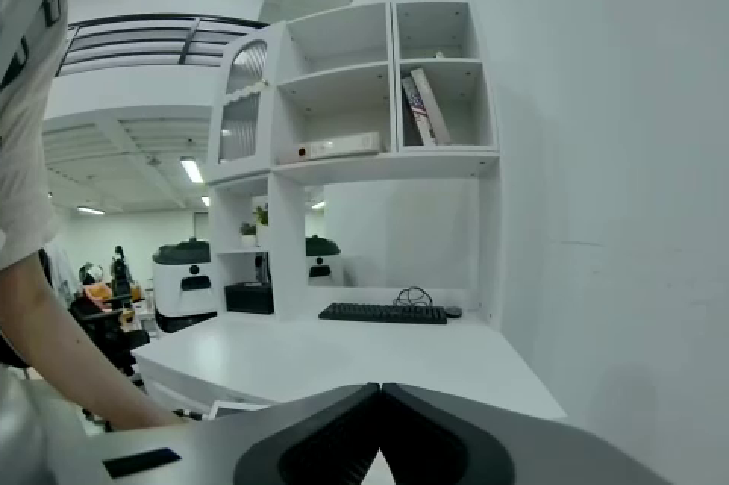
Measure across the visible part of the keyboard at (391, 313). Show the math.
Physical span ≈ 40.8 cm
Edge pixels: (323, 311), (444, 316)
Apparent span = √((444 − 323)² + (316 − 311)²) = 121 px
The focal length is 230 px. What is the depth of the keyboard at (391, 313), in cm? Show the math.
Distance = focal length × physical span ÷ apparent span = 230 × 40.8 ÷ 121 = 77.6 cm
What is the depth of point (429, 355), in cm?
50.6
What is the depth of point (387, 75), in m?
0.602
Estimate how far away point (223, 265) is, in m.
0.741
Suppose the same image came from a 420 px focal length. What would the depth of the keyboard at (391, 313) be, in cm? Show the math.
Distance = focal length × physical span ÷ apparent span = 420 × 40.8 ÷ 121 = 141.6 cm
